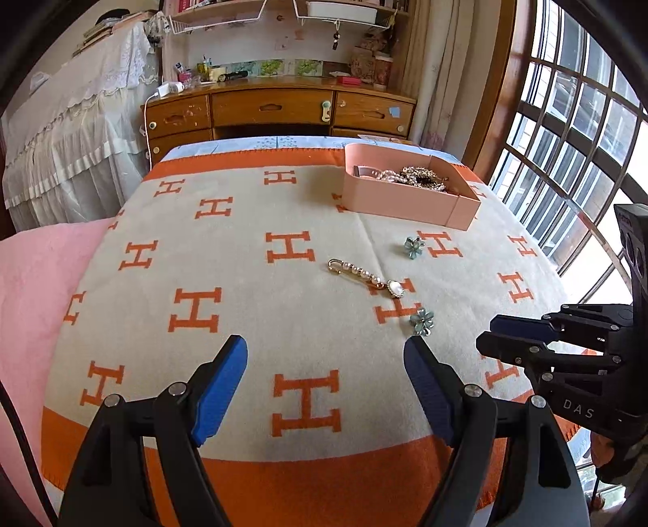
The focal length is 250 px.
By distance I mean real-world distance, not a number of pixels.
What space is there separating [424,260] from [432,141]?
3.087ft

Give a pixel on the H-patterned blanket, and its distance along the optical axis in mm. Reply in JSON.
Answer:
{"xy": [251, 324], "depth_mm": 186}

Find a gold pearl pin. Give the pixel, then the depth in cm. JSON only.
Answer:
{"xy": [366, 278], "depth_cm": 22.3}

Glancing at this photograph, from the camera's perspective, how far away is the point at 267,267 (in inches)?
8.82

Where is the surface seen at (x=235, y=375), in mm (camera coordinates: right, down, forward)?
(-38, 44, 98)

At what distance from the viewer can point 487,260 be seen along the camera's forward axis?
0.850 feet

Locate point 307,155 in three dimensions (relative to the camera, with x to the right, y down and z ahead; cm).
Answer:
(-2.7, -20.5, 39.4)

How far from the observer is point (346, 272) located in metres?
0.228

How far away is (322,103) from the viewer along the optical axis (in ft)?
2.645

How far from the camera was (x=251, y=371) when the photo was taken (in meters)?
0.161

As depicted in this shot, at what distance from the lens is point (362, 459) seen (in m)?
0.126

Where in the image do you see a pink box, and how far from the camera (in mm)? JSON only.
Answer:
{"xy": [397, 199], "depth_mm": 272}

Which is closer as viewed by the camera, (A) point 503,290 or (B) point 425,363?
(B) point 425,363

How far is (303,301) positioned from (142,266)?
0.572 ft

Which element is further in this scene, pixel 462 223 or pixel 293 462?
pixel 462 223

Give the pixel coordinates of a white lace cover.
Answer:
(73, 134)

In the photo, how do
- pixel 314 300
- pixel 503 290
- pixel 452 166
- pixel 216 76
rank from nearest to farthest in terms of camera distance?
pixel 314 300 < pixel 503 290 < pixel 452 166 < pixel 216 76

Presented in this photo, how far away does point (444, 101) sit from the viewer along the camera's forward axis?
74.3 centimetres

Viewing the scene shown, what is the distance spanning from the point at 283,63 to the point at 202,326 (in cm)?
148.6

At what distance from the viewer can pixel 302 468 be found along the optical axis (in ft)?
0.395

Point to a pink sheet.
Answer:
(36, 283)
